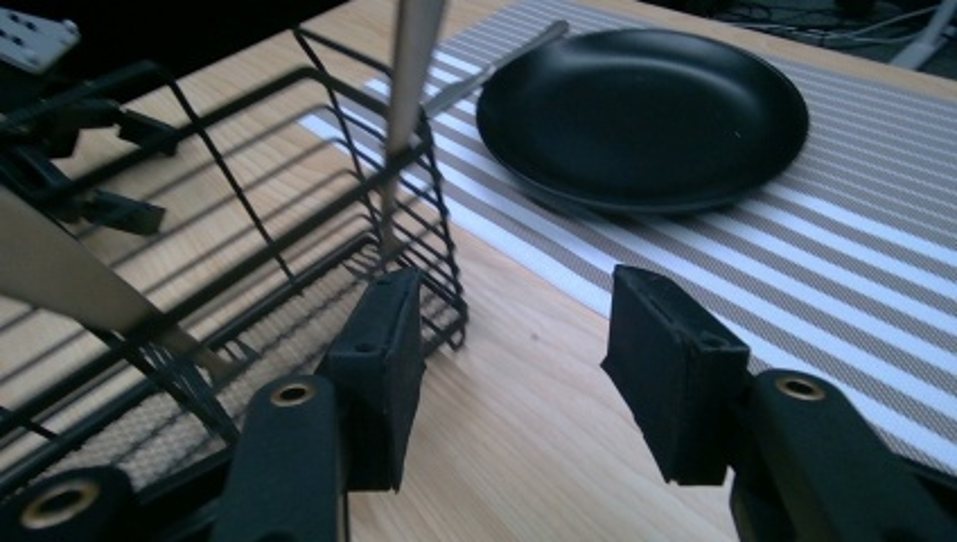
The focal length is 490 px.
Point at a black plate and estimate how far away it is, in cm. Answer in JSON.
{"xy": [642, 120], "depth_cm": 34.4}
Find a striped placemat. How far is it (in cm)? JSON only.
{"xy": [818, 265], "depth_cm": 26.2}
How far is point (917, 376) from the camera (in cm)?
21.9
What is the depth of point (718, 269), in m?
0.267
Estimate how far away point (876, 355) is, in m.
0.227
